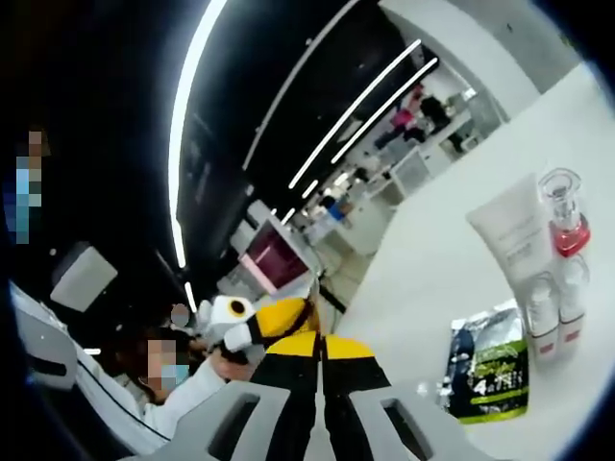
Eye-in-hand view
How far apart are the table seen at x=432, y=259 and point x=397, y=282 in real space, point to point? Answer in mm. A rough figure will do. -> 110 mm
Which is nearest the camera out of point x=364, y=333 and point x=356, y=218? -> point x=364, y=333
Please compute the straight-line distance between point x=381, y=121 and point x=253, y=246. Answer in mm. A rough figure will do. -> 3821 mm
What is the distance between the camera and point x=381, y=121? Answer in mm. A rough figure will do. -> 3386 mm
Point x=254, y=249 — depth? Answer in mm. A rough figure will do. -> 747 mm
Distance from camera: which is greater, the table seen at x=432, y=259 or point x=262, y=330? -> the table seen at x=432, y=259
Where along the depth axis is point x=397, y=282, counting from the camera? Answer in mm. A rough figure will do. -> 488 mm
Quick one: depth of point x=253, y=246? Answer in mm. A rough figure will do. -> 745 mm
